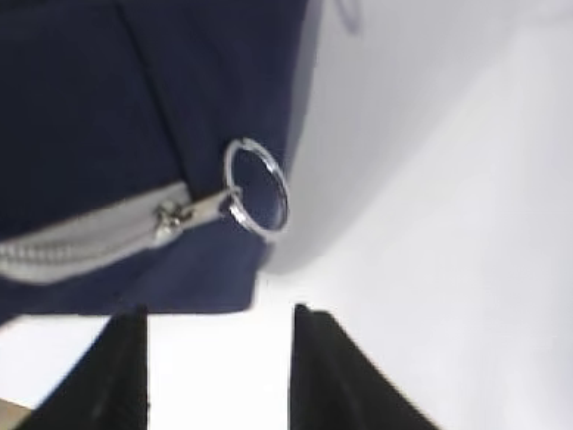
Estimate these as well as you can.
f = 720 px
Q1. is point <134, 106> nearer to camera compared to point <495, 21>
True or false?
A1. true

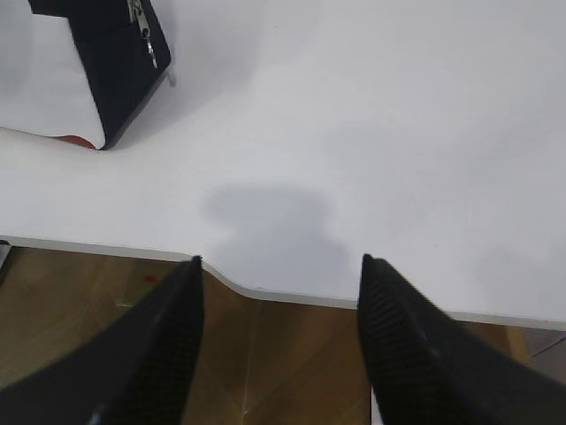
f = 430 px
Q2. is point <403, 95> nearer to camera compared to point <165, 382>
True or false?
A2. false

